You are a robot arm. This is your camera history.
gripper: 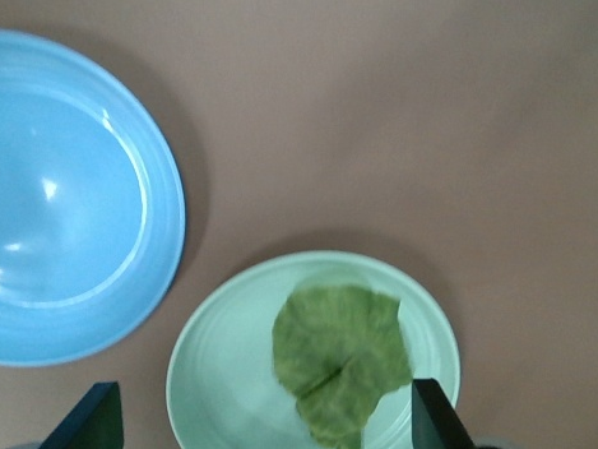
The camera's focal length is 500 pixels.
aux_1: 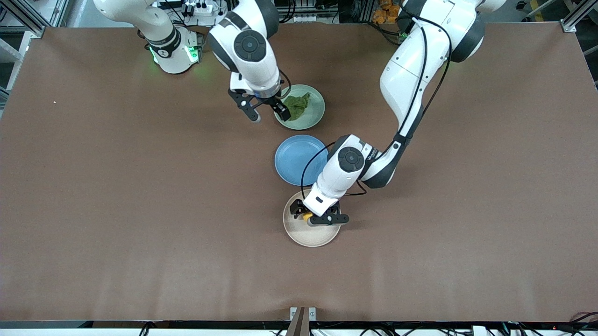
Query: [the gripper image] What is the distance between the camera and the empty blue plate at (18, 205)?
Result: 29.7 centimeters.
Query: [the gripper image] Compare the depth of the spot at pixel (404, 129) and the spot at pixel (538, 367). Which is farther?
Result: The spot at pixel (538, 367).
